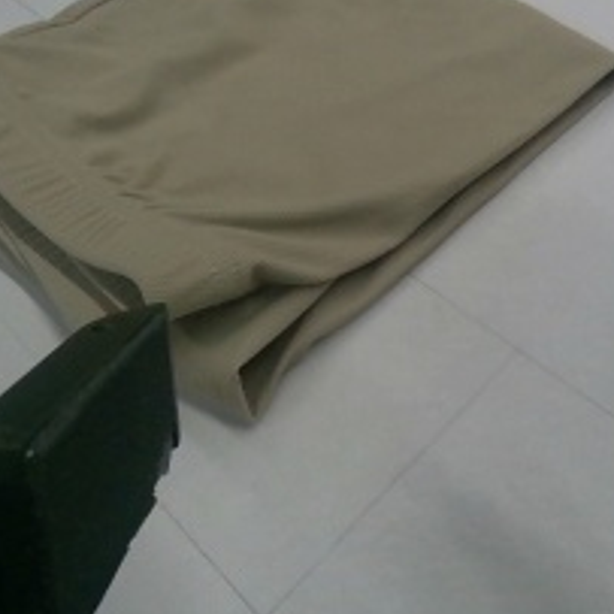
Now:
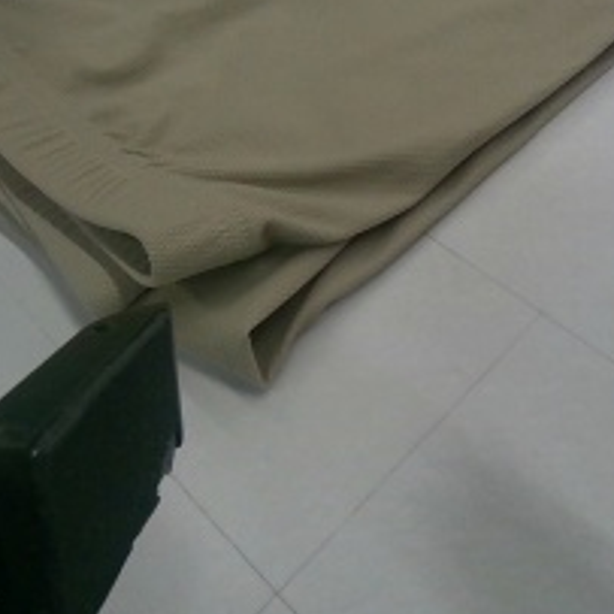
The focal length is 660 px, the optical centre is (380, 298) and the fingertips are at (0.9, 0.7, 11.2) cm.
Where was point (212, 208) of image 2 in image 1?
[204, 250]
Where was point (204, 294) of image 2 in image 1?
[196, 333]
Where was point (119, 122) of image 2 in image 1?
[117, 166]
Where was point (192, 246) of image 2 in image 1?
[185, 287]
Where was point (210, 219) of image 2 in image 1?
[202, 261]
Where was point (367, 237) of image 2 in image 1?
[351, 278]
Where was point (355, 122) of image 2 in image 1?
[341, 167]
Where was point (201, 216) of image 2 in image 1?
[193, 258]
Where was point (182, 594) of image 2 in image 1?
out of view
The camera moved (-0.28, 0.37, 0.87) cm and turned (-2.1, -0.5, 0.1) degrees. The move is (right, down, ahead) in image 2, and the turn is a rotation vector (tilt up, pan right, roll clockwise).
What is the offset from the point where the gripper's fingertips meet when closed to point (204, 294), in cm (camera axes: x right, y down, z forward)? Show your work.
In image 1: (196, 333)
Lens distortion: small
Corrected for the turn = (196, 333) rotated by (2.1, 0.5, -0.1) degrees = (202, 309)
Disparity in y = 309 − 294 = 15 px
Pixels from centre = 309 − 298 = 11 px
Depth = (focal length × move down − pixels from centre × move ahead) ÷ disparity = (660 × 0.37 − 11 × 0.87) ÷ 15 = (244.2 − 9.57) ÷ 15 = 234.63 ÷ 15 = 15.6 cm
Right of the camera = (x − centre x) × depth ÷ focal length = (204 − 380) × 15.6 ÷ 660 = -4.2 cm
Down from the camera = (y − centre y) × depth ÷ focal length = (294 − 298) × 15.6 ÷ 660 = -0.1 cm
Offset = (right, down, depth) − fingertips = (-4.2, -0.1, 15.6) − (0.9, 0.7, 11.2) = (-5.1, -0.8, 4.4) cm
Between the fingers? no
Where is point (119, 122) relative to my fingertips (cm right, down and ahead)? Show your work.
In image 1: (117, 166)
Lens distortion: small
Corrected for the turn = (117, 166) rotated by (2.1, 0.5, -0.1) degrees = (121, 142)
Disparity in y = 142 − 122 = 20 px
Pixels from centre = 142 − 298 = -156 px
Depth = (focal length × move down − pixels from centre × move ahead) ÷ disparity = (660 × 0.37 − (-156) × 0.87) ÷ 20 = (244.2 − (-135.72)) ÷ 20 = 379.92 ÷ 20 = 19.0 cm
Right of the camera = (x − centre x) × depth ÷ focal length = (119 − 380) × 19.0 ÷ 660 = -7.5 cm
Down from the camera = (y − centre y) × depth ÷ focal length = (122 − 298) × 19.0 ÷ 660 = -5.1 cm
Offset = (right, down, depth) − fingertips = (-7.5, -5.1, 19.0) − (0.9, 0.7, 11.2) = (-8.4, -5.8, 7.8) cm
Between the fingers? no
